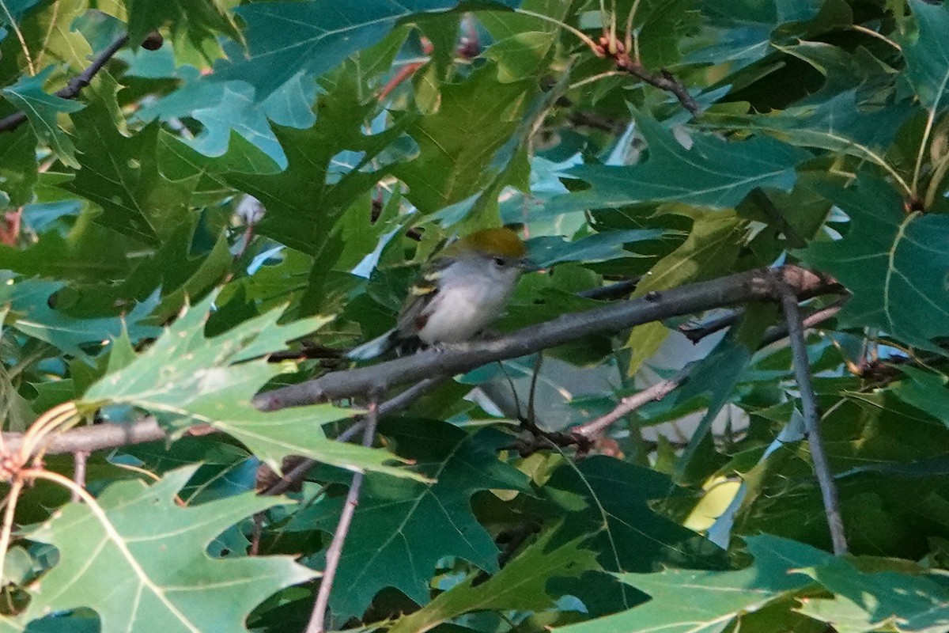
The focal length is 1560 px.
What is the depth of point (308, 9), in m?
0.87
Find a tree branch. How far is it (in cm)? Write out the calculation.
Location: (553, 332)
Edges: (255, 403), (838, 285)
Size in pixels = √((838 - 255)² + (403 - 285)²) = 595 px
True size ≈ 30.7 cm
Depth = focal length × true size / size in pixels = 1560 × 30.7 / 595 = 80.5 cm
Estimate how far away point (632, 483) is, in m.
0.90
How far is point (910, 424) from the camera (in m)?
0.88
